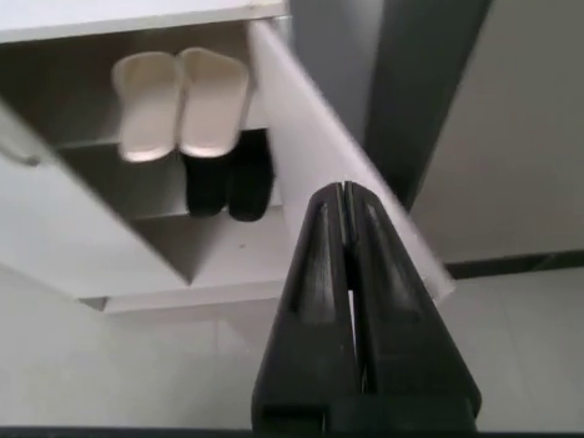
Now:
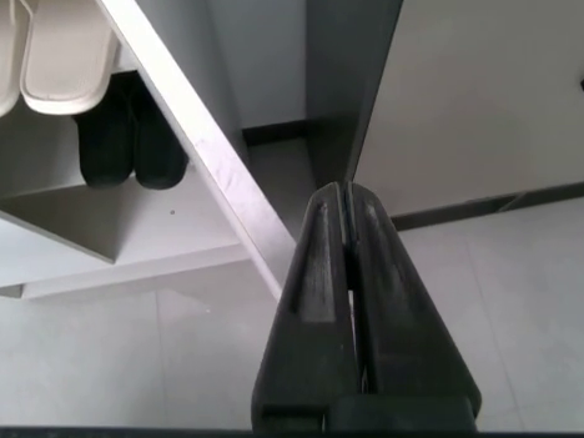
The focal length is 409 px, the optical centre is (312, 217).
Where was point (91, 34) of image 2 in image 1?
[229, 104]
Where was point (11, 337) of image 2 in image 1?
[90, 346]
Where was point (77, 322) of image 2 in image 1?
[147, 338]
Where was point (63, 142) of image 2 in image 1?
[172, 181]
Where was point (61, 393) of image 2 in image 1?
[125, 402]
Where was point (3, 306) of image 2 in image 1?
[86, 318]
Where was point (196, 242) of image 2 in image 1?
[261, 273]
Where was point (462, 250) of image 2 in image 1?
[497, 304]
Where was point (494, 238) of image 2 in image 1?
[529, 296]
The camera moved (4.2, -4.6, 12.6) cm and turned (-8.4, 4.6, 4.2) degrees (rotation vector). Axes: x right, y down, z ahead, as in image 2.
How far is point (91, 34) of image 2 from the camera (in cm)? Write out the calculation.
In image 1: (229, 104)
Lens distortion: small
Corrected for the turn = (229, 104) rotated by (8.4, -4.6, -4.2) degrees = (178, 41)
Parallax in x = 178 − 91 = 87 px
Pixels from centre = 178 − 312 = -134 px
Depth = (focal length × move right − pixels from centre × move ahead) / parallax = (409 × 4.2 − (-134) × 12.6) / 87 = (1717.8 − (-1688.4)) / 87 = 3406.2 / 87 = 39.2 cm
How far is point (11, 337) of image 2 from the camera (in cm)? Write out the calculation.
In image 1: (90, 346)
Lens distortion: small
Corrected for the turn = (90, 346) rotated by (8.4, -4.6, -4.2) degrees = (63, 304)
Parallax in x = 63 − 11 = 52 px
Pixels from centre = 63 − 312 = -249 px
Depth = (focal length × move right − pixels from centre × move ahead) / parallax = (409 × 4.2 − (-249) × 12.6) / 52 = (1717.8 − (-3137.4)) / 52 = 4855.2 / 52 = 93.4 cm
